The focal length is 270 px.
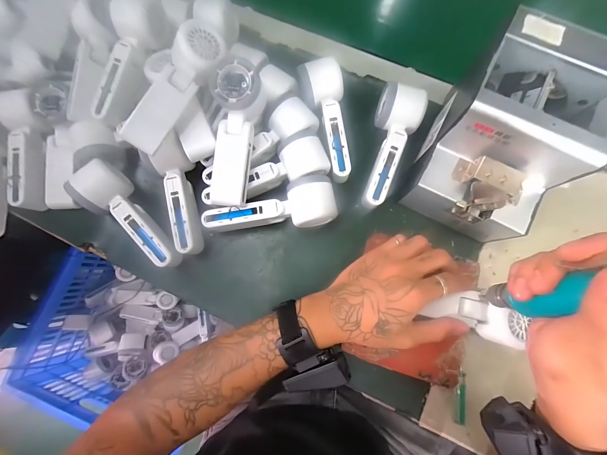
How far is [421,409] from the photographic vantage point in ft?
1.064

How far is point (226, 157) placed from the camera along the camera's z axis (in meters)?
0.324

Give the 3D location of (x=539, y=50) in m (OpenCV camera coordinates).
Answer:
(0.215, -0.161, 0.248)

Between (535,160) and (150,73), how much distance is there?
1.492 feet

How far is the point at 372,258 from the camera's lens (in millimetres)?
294

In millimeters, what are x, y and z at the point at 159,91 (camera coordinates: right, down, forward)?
(-157, -149, 300)

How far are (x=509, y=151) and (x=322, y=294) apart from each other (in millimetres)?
245

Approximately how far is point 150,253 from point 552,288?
0.379m

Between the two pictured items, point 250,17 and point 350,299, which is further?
point 250,17

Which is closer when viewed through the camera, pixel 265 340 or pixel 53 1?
pixel 265 340

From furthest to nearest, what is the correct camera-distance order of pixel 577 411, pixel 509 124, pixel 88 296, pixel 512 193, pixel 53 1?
pixel 88 296
pixel 53 1
pixel 512 193
pixel 509 124
pixel 577 411

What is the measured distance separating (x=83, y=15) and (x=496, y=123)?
483 mm

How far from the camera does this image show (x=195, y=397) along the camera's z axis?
26.7cm

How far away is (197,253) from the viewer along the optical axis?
35.0 cm

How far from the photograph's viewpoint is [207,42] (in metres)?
0.317

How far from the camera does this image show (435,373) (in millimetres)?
296

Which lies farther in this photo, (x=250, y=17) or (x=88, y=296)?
(x=88, y=296)

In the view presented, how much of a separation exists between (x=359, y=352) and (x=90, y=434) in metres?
0.267

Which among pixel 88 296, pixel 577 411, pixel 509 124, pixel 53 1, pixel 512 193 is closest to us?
pixel 577 411

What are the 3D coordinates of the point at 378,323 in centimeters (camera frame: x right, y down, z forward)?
(7.2, 9.1, 26.1)

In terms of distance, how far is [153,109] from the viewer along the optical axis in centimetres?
29.9

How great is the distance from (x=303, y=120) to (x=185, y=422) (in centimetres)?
35.6

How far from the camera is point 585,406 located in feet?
0.595
